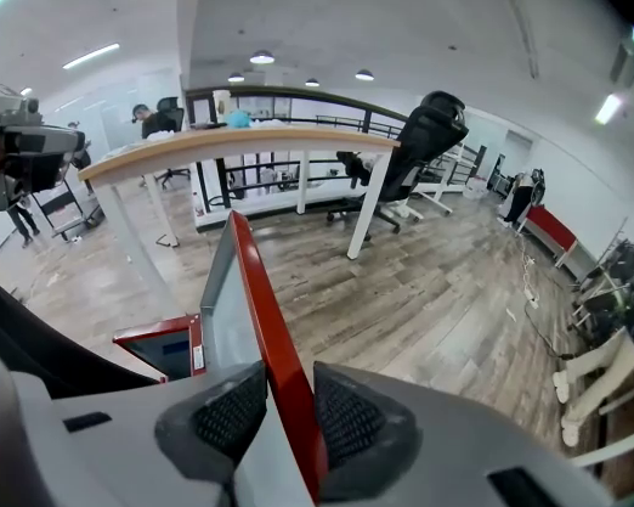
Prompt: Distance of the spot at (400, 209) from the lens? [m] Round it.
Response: 2.02 metres

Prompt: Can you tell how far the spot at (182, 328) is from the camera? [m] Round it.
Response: 0.25 metres

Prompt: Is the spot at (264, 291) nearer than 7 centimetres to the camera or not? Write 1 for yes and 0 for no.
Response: 0

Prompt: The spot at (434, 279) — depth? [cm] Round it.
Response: 126 centimetres

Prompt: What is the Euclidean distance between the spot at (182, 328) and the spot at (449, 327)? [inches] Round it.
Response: 51 inches

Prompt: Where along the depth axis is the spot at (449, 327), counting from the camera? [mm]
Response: 947 millimetres

